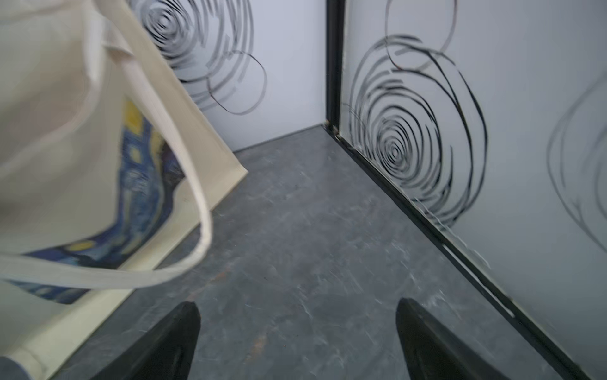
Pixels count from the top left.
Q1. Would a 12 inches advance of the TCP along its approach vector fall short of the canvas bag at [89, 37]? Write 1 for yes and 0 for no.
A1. 0

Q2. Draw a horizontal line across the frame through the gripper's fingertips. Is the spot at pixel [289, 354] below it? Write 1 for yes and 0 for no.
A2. 1

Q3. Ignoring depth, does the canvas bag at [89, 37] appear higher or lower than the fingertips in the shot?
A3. higher

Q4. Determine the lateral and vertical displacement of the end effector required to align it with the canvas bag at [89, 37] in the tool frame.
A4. 17 centimetres to the left, then 11 centimetres up

